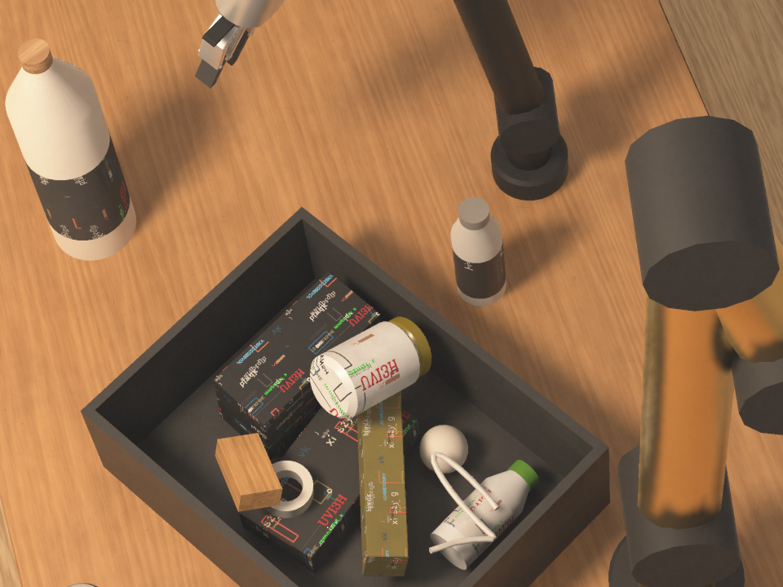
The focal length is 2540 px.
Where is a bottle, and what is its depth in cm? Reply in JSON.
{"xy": [69, 154], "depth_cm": 245.8}
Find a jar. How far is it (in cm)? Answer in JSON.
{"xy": [369, 367], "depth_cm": 236.1}
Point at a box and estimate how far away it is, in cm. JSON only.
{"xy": [382, 489], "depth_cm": 237.6}
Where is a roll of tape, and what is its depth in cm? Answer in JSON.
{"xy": [303, 498], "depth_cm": 240.4}
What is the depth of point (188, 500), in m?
2.347
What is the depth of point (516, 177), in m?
2.593
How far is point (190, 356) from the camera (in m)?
2.485
